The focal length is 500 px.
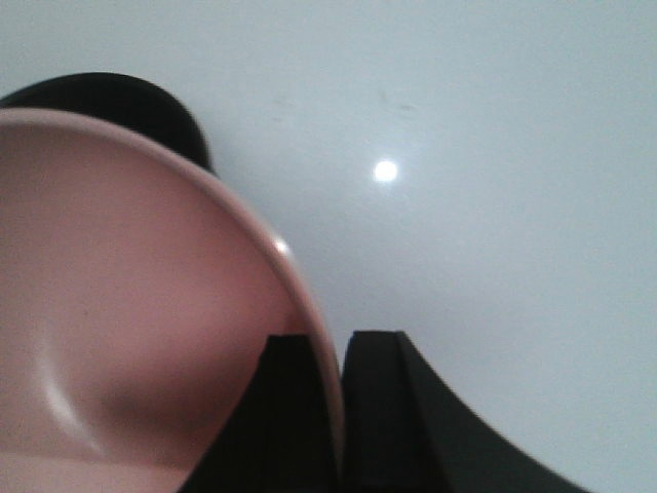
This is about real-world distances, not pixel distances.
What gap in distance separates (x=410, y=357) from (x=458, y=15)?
13.50 inches

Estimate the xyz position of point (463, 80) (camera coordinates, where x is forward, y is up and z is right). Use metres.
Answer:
(0.355, 0.107, 0.096)

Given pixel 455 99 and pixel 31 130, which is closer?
pixel 31 130

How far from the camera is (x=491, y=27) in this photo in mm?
370

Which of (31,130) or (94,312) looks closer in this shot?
(31,130)

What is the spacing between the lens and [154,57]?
405 millimetres

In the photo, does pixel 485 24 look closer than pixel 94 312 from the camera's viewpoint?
No

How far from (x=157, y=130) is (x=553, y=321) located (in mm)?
242

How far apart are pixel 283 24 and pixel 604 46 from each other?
9.14 inches

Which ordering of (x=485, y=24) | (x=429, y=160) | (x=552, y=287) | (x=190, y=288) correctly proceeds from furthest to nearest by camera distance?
1. (x=485, y=24)
2. (x=429, y=160)
3. (x=552, y=287)
4. (x=190, y=288)

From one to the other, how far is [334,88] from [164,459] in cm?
28.2

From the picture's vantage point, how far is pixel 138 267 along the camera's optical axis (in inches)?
5.73

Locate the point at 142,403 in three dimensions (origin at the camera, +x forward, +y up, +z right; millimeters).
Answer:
(155, -51, -56)

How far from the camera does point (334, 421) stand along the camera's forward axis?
91 mm

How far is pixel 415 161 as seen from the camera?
1.099 ft

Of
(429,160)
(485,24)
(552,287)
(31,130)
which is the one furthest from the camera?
(485,24)

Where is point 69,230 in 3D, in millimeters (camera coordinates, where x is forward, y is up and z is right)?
(140, 1, -70)

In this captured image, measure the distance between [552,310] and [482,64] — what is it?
180 mm

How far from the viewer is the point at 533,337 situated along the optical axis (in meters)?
0.27

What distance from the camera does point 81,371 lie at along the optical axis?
15.5cm

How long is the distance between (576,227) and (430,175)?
9.1 cm

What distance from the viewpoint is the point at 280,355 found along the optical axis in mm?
105

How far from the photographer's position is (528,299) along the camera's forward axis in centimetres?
28.4
